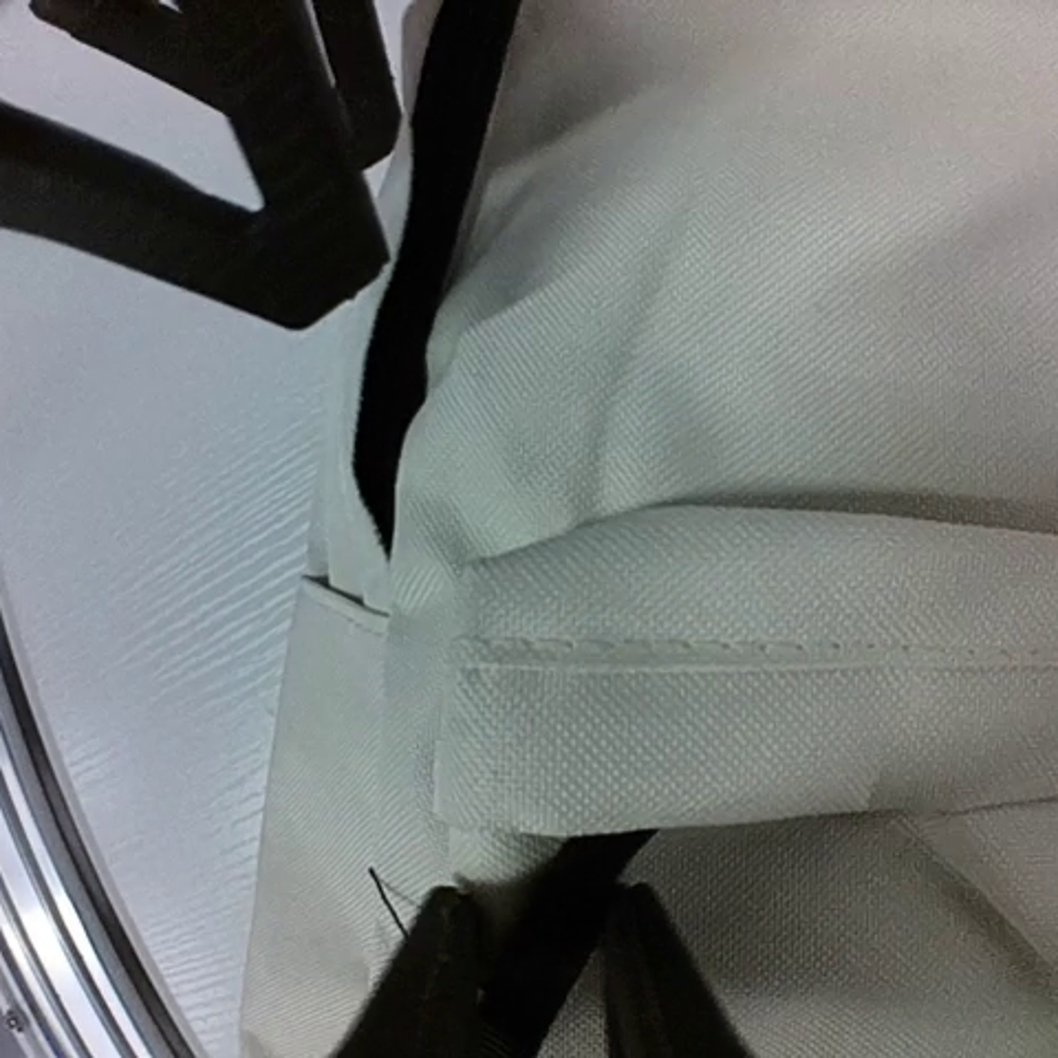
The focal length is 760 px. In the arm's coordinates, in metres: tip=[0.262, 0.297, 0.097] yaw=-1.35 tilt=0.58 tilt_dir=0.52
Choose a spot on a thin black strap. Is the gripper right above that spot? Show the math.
Thin black strap: pixel (583, 900)
Spot straight below the gripper: (567, 910)
Gap right in the picture ≈ 0.003 m
Gap up in the picture ≈ 0.003 m
Picture right, in the arm's axes = (cos(yaw), sin(yaw)) = (cos(-1.35), sin(-1.35)) = (0.219, -0.976)
Picture up, in the arm's axes = (-sin(yaw), cos(yaw)) = (0.976, 0.219)
Move = gap right × picture right + gap up × picture up = 0.003 × (0.219, -0.976) + 0.003 × (0.976, 0.219) = (0.004, -0.002) m
Target = tip + move = (0.262, 0.297) + (0.004, -0.002) = (0.266, 0.295) m
Length of the move = √(0.004² + (-0.002)²) = 0.004 m
Lined up (within 0.02 m)? 0.004 < 0.02, so yes
